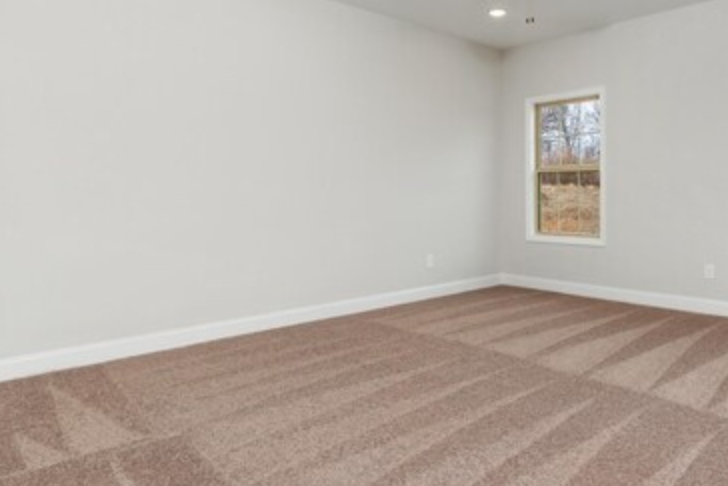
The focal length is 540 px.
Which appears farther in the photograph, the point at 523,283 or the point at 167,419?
the point at 523,283

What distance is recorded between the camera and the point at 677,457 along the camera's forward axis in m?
2.06

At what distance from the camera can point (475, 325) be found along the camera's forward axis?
4.32 metres

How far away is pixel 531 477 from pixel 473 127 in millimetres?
4328

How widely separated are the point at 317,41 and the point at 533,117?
256 cm

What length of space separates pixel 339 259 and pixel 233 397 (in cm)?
194

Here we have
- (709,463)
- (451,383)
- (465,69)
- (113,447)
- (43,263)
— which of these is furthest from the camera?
(465,69)

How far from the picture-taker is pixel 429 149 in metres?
5.38

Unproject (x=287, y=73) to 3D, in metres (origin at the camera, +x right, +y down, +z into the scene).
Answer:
(-0.57, -1.37, 4.42)

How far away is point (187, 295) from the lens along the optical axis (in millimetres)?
4123

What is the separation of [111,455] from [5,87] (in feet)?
7.27

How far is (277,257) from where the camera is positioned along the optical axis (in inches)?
177

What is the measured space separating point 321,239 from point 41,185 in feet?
6.33

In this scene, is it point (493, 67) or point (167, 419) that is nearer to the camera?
point (167, 419)

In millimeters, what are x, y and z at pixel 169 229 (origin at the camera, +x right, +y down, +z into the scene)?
(-1277, -116, 4025)

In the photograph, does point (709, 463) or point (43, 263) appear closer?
point (709, 463)

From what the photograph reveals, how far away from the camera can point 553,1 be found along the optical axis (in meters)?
4.26

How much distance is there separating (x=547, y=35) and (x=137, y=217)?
13.5ft

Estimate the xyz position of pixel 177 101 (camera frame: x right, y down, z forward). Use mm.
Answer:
(-1238, -995, 3973)

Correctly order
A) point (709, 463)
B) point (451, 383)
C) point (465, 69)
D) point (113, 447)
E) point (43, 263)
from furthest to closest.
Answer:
point (465, 69)
point (43, 263)
point (451, 383)
point (113, 447)
point (709, 463)

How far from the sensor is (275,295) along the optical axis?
4.51 metres

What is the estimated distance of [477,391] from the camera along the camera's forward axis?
2908 millimetres

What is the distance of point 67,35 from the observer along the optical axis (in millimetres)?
3580
